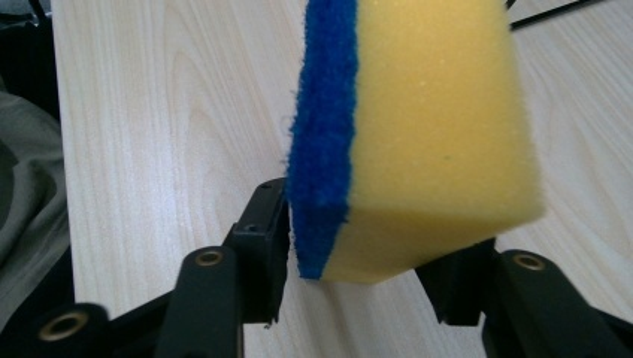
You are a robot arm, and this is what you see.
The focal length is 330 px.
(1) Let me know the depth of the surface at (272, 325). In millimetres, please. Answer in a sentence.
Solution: The surface at (272, 325) sits about 138 millimeters away.
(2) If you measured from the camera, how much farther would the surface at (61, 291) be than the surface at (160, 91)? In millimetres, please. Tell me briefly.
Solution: Roughly 46 millimeters farther from the camera.
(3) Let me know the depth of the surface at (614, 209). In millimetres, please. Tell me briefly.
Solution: Approximately 158 millimeters.
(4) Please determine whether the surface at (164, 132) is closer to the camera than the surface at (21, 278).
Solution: Yes
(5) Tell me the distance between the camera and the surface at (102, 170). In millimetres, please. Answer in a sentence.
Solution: The surface at (102, 170) sits about 164 millimeters away.
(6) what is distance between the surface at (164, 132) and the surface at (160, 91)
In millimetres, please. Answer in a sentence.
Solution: That's roughly 27 millimeters.
